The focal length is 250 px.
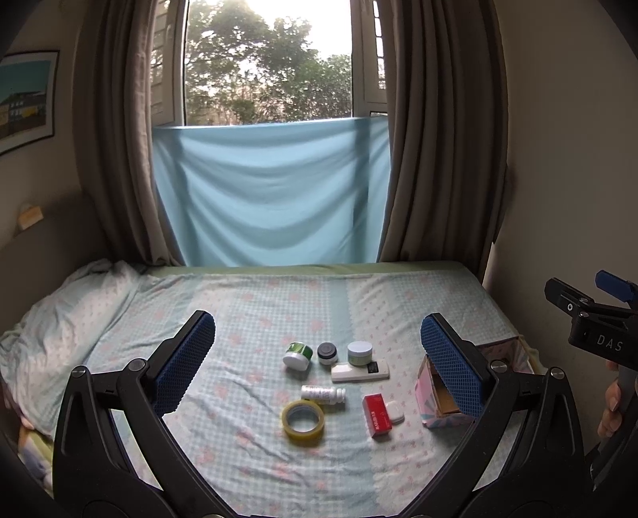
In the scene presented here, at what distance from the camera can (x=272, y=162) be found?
1.09 meters

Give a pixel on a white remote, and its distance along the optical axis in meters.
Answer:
(359, 371), 0.580 meters

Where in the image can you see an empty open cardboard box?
(438, 394)

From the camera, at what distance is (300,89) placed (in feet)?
3.19

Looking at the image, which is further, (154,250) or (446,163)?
(154,250)

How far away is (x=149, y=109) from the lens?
769mm

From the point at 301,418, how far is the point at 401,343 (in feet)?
1.20

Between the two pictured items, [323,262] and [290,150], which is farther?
[323,262]

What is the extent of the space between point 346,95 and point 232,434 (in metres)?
1.31

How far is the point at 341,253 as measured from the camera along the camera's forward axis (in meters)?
1.30

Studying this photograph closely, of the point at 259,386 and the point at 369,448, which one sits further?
the point at 259,386

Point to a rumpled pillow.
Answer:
(60, 311)

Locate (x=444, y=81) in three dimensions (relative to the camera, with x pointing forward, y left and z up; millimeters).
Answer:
(725, -496, 643)

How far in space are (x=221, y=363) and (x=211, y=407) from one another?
152 millimetres

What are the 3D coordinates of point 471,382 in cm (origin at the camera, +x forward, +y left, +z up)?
(6.4, -5.3, -4.9)

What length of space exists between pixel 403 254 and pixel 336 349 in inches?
23.75

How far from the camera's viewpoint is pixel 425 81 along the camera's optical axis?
0.73 meters

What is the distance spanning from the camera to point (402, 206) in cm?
97.7

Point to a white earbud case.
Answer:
(395, 411)

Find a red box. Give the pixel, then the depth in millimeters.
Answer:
[376,414], 445 millimeters

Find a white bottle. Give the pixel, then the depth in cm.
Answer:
[323,394], 49.8 cm

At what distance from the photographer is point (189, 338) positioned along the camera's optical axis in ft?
0.28

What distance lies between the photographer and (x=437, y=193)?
0.96 metres
